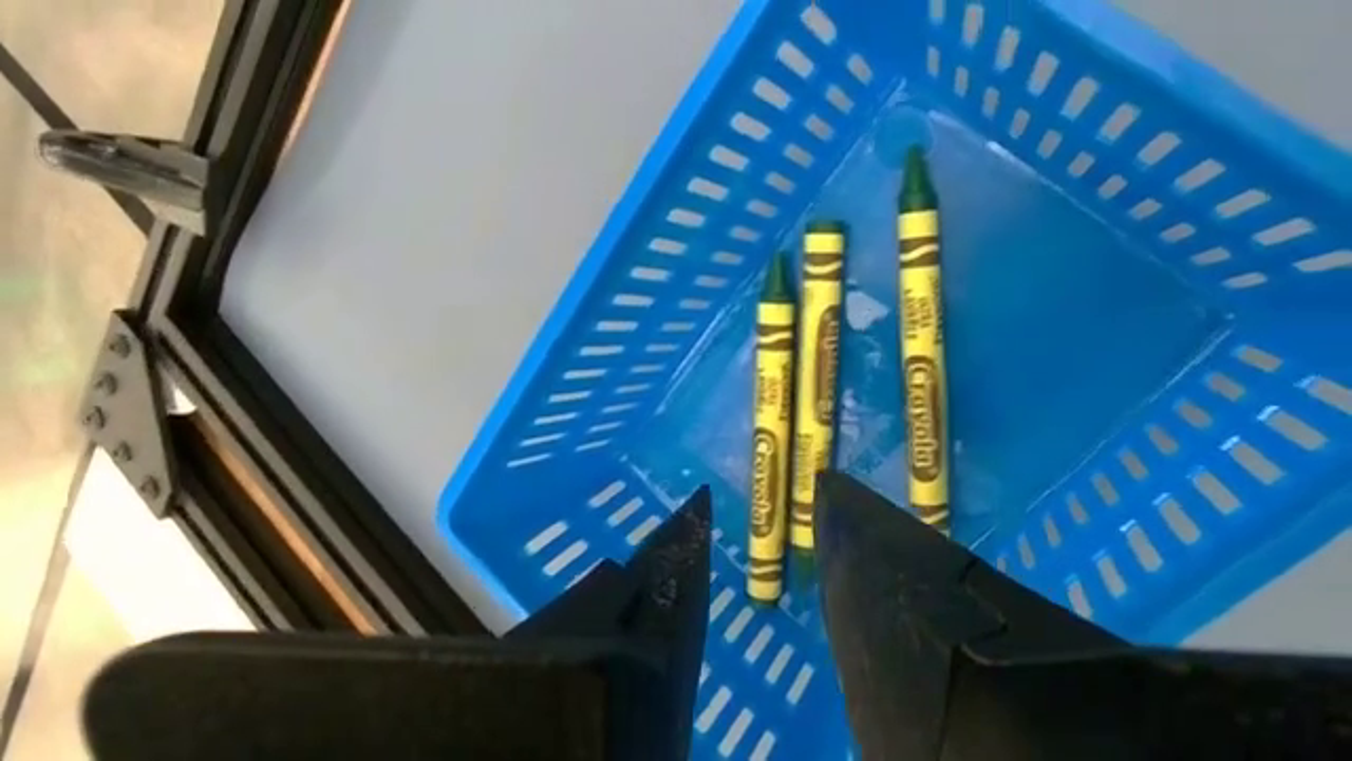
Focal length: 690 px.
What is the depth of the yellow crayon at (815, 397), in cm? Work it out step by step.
Real size ≈ 7.9 cm
Opposite edges: (807, 549), (825, 223)
Size in pixels = √((825 - 807)² + (549 - 223)²) = 326 px
Depth = focal length · real size / size in pixels = 690 · 7.9 / 326 = 16.7 cm
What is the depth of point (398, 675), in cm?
3.5
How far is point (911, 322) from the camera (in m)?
0.153
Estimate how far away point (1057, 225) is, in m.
0.143
